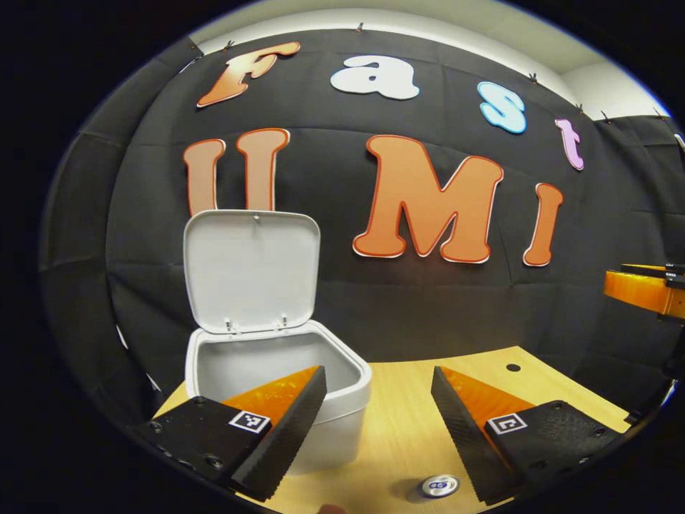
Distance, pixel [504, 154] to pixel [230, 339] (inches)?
32.4
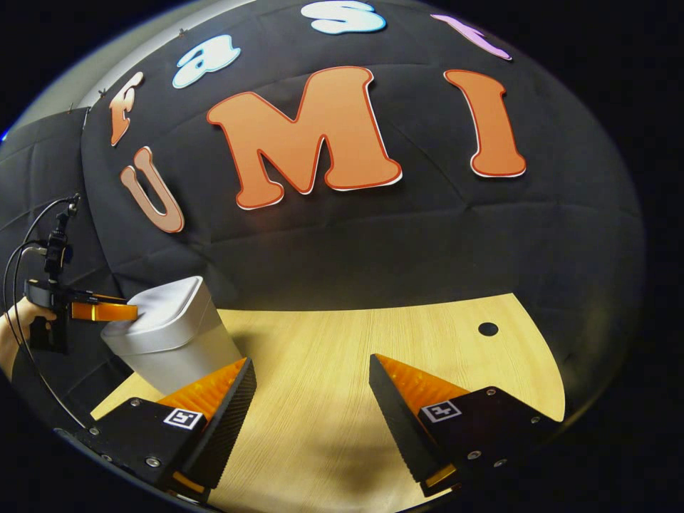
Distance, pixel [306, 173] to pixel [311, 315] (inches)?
18.9
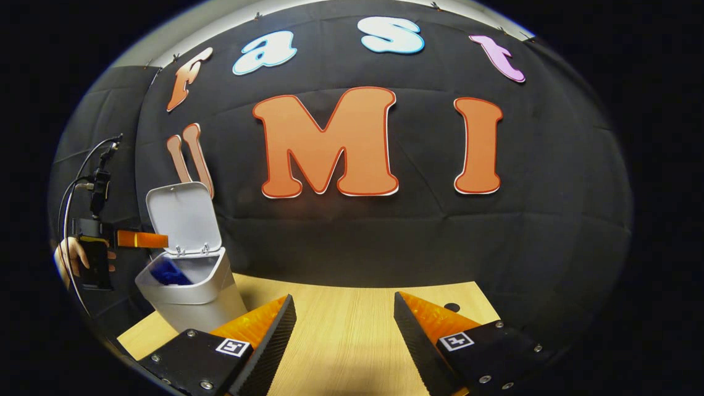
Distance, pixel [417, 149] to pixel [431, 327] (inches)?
18.9
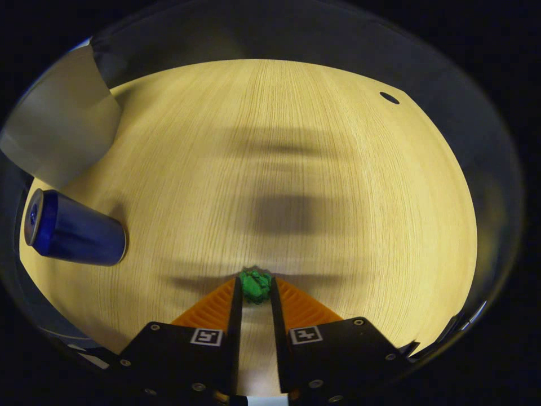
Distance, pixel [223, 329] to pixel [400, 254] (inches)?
8.3
